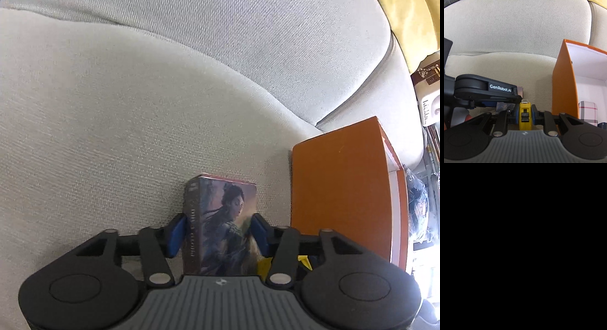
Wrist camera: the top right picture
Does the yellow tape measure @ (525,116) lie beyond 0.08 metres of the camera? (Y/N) Y
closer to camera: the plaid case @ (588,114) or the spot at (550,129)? spot at (550,129)
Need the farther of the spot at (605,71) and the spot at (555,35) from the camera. spot at (555,35)
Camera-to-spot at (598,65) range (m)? 0.206
